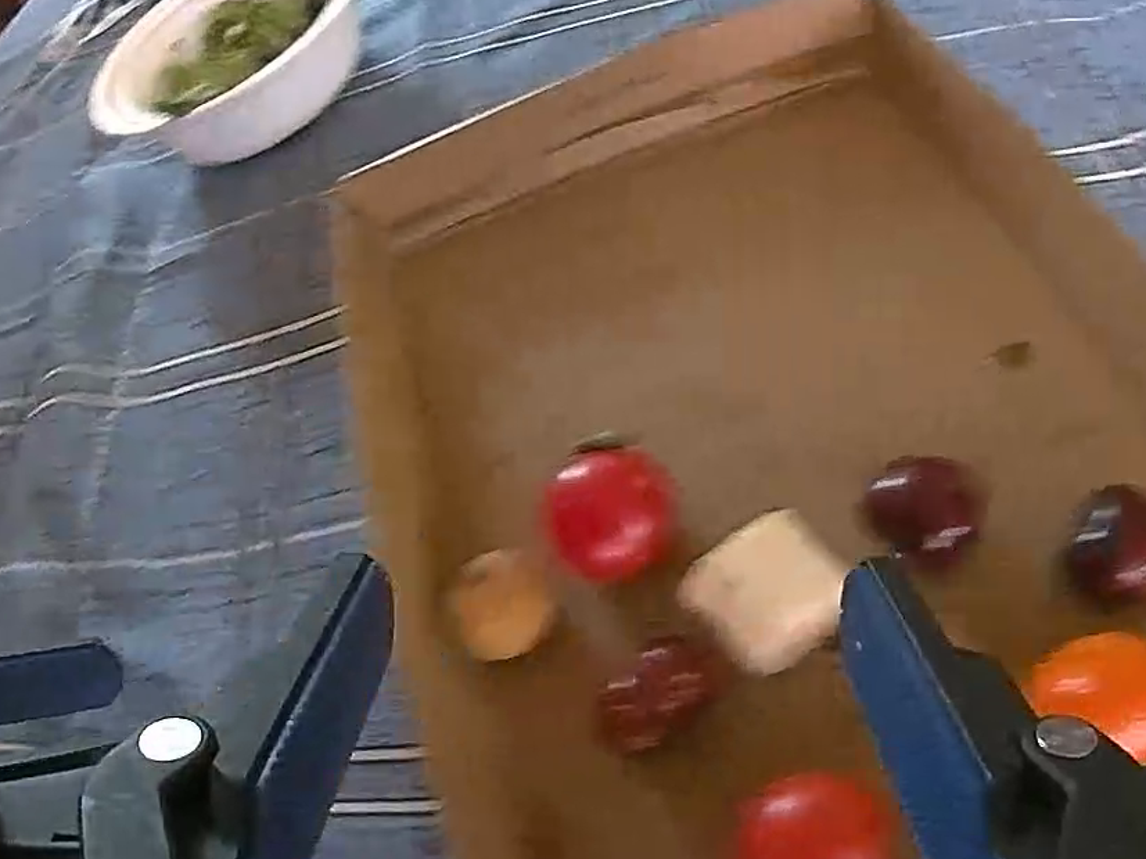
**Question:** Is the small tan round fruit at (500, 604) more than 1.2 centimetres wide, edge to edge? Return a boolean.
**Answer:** true

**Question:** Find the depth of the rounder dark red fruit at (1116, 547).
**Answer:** 17.2 centimetres

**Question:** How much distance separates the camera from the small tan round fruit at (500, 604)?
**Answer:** 20.2 centimetres

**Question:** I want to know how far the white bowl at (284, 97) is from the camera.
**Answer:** 34.3 centimetres

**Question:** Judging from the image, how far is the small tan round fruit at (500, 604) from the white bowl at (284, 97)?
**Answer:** 25.1 centimetres

